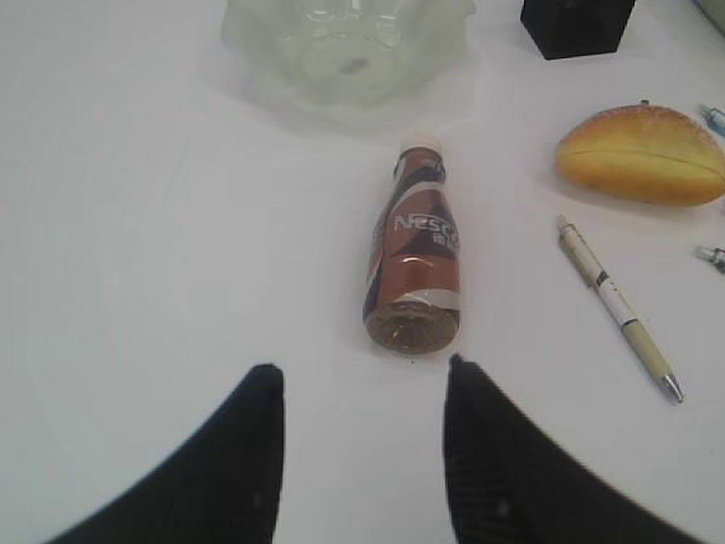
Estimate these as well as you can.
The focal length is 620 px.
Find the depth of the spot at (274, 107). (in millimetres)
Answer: 535 mm
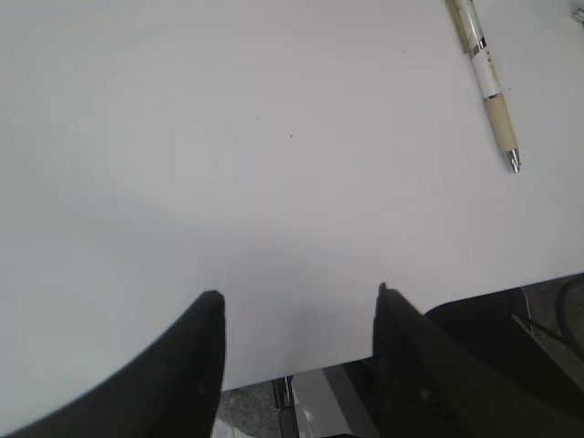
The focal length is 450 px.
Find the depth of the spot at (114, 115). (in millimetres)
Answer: 292 mm
